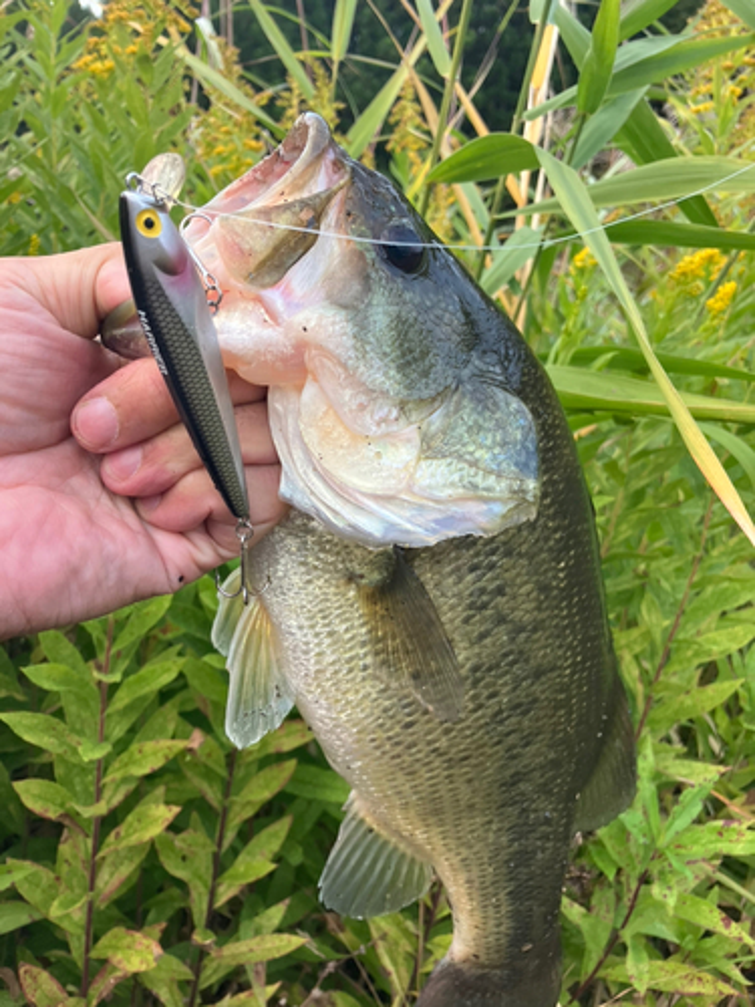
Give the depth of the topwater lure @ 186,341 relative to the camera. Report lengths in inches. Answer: 11.7 in
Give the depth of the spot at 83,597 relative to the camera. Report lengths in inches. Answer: 14.9 in
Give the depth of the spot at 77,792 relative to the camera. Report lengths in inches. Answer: 16.9 in
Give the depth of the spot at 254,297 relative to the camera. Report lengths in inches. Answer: 12.5 in
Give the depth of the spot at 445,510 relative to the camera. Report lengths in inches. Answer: 13.5 in
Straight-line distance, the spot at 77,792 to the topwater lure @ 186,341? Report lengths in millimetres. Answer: 230 mm
